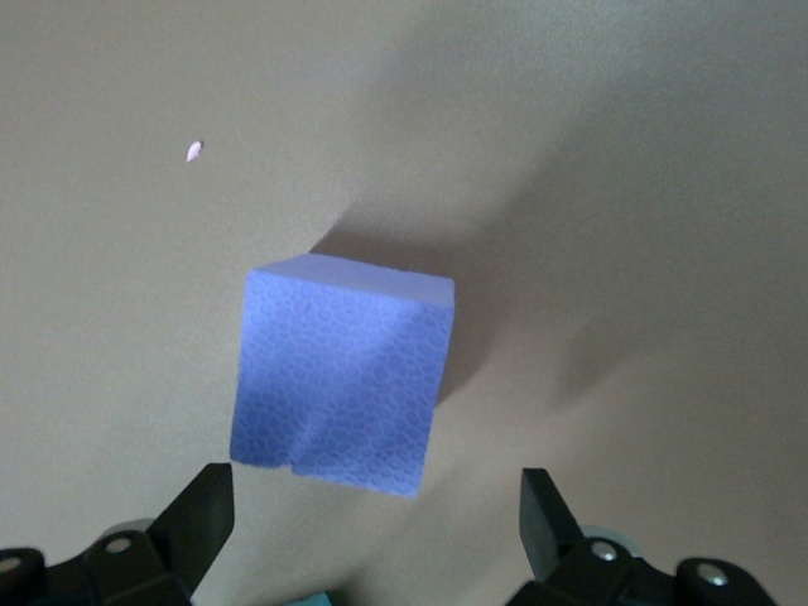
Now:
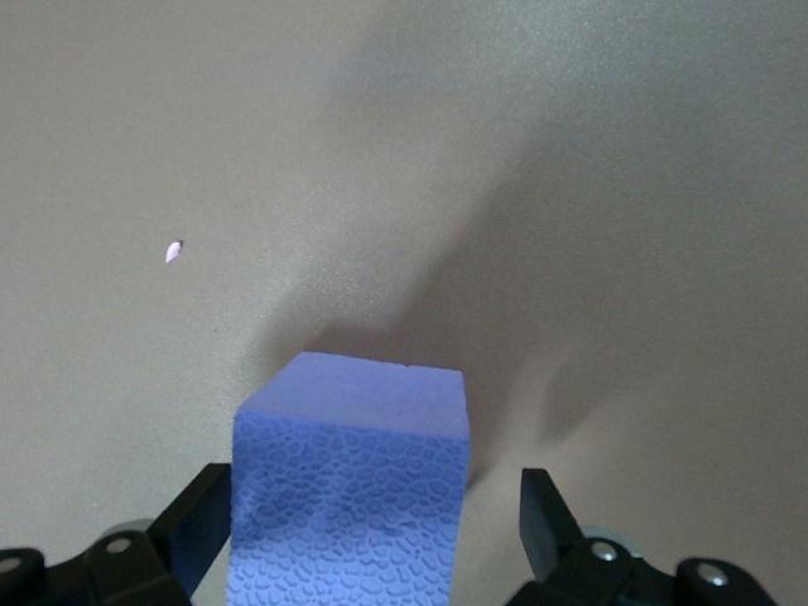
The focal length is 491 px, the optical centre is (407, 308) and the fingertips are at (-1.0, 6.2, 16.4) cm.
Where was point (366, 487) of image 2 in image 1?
[359, 345]
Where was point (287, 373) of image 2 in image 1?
[293, 258]
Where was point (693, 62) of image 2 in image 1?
out of view
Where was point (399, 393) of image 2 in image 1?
[394, 281]
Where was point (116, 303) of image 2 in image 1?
[138, 197]
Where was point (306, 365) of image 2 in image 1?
[313, 260]
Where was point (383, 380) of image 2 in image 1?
[380, 274]
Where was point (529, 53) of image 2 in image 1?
out of view
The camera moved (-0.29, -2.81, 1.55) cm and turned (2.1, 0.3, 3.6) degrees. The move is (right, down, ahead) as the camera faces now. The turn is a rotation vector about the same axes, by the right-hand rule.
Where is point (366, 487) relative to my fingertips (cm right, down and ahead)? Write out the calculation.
Match in image 1: (359, 345)
Lens distortion: small
With the camera's turn undone = (359, 345) rotated by (-2.1, -0.3, -3.6) degrees = (359, 366)
Disparity in y = 366 - 487 = -121 px
Pixels from centre = 366 - 308 = 58 px
Depth = (focal length * move down - pixels from centre * move ahead) / disparity = (491 * (-2.81) - 58 * 1.55) / (-121) = (-1379.71 - 89.9) / (-121) = -1469.61 / (-121) = 12.1 cm
Right of the camera = (x - centre x) * depth / focal length = (366 - 407) * 12.1 / 491 = -1.0 cm
Down from the camera = (y - centre y) * depth / focal length = (487 - 308) * 12.1 / 491 = 4.4 cm
Offset = (right, down, depth) - fingertips = (-1.0, 4.4, 12.1) - (-1.0, 6.2, 16.4) = (0.0, -1.8, -4.3) cm
Would the fingertips close on that exact spot? no
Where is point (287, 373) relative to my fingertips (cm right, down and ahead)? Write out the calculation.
Match in image 1: (293, 258)
Lens distortion: small
With the camera's turn undone = (293, 258) rotated by (-2.1, -0.3, -3.6) degrees = (288, 283)
Disparity in y = 283 - 373 = -90 px
Pixels from centre = 283 - 308 = -25 px
Depth = (focal length * move down - pixels from centre * move ahead) / disparity = (491 * (-2.81) - (-25) * 1.55) / (-90) = (-1379.71 - (-38.75)) / (-90) = -1340.96 / (-90) = 14.9 cm
Right of the camera = (x - centre x) * depth / focal length = (287 - 407) * 14.9 / 491 = -3.6 cm
Down from the camera = (y - centre y) * depth / focal length = (373 - 308) * 14.9 / 491 = 2.0 cm
Offset = (right, down, depth) - fingertips = (-3.6, 2.0, 14.9) - (-1.0, 6.2, 16.4) = (-2.6, -4.2, -1.5) cm
Would the fingertips close on that exact spot? no
